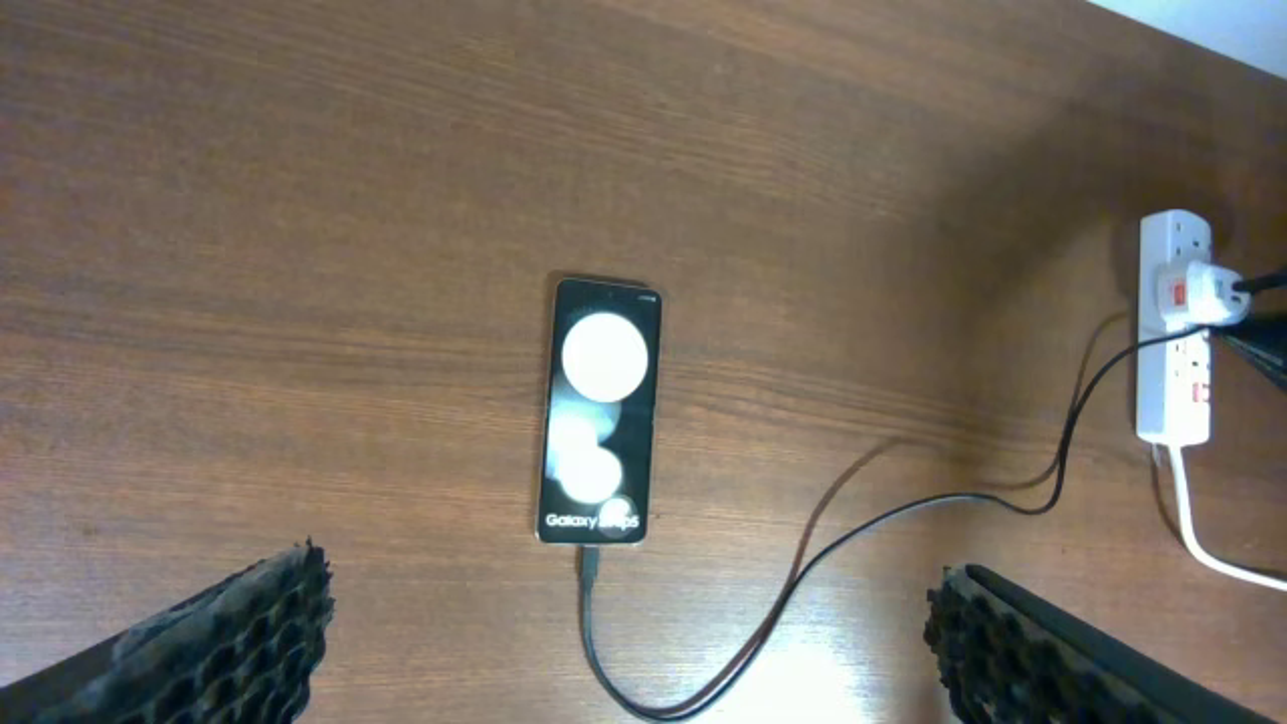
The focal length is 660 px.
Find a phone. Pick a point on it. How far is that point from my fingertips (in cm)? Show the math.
Where the fingertips would meet: at (638, 594), depth ≈ 9.5 cm
Phone: at (606, 342), depth ≈ 41.9 cm
Forward = object depth - fingertip depth = 41.9 - 9.5 = 32.4 cm
Right of the fingertips ≈ -2.4 cm
Down from the fingertips ≈ -4.6 cm
Straight-line distance = √(forward² + right² + down²) = √(32.4² + (-2.4)² + (-4.6)²) = 32.8 cm
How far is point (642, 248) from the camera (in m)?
0.438
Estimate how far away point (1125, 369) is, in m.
0.574
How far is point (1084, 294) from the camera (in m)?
0.565
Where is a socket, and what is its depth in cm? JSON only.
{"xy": [1173, 365], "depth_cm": 55.6}
